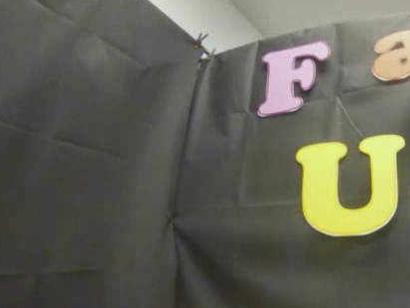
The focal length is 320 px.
* **direct distance the spot at pixel (302, 137)–the spot at pixel (130, 292) (m):** 0.8
* **measured depth of the spot at pixel (130, 292) (m):** 1.0
* **nearest pick (the spot at pixel (342, 17), the spot at pixel (302, 137)):** spot at pixel (302, 137)
* **farther from lens, the spot at pixel (406, 219) or the spot at pixel (226, 26):** spot at pixel (226, 26)
* **nearer the camera, the spot at pixel (233, 7) or the spot at pixel (192, 137):** spot at pixel (192, 137)
